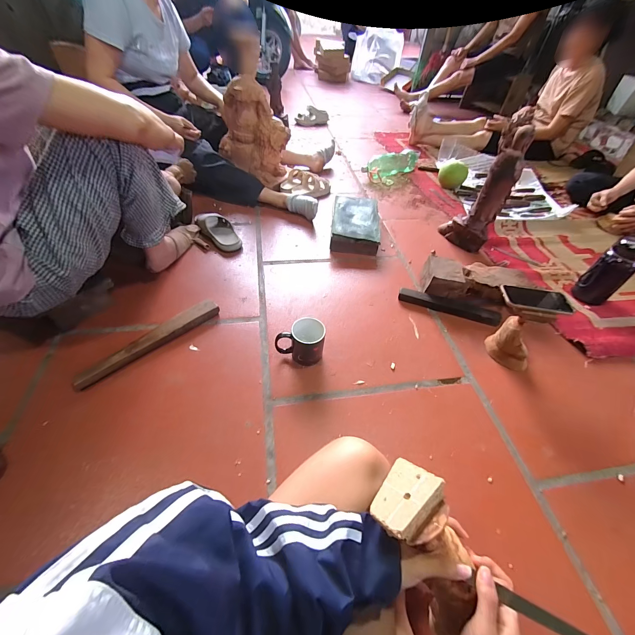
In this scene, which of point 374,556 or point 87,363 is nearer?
point 374,556

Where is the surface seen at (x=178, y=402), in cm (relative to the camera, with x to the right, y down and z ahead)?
(-30.9, 19.0, 65.5)

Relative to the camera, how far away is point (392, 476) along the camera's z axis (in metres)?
0.388

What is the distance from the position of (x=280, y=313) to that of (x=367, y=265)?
1.245 ft

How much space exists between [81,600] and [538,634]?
0.684m

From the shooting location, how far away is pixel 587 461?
2.077 ft

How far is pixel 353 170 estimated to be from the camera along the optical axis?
167.7 cm

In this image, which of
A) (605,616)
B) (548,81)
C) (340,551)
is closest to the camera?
(340,551)

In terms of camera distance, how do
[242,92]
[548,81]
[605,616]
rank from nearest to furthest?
[605,616], [242,92], [548,81]

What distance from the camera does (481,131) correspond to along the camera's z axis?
2.005m

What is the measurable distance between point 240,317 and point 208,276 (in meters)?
0.211

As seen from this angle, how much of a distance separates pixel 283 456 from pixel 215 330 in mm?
389

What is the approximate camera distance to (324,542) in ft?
1.103

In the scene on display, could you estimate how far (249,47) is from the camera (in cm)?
115.1

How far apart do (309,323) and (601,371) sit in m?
0.818

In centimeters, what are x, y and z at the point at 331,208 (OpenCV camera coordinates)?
(6.2, -49.9, 134.5)

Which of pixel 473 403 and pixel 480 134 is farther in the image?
pixel 480 134

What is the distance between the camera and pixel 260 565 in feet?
0.986

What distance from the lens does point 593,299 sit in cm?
97.4

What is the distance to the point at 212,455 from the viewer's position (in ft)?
1.921

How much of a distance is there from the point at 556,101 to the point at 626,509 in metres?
2.349

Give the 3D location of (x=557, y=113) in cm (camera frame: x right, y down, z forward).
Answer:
(151.6, -128.4, 184.9)
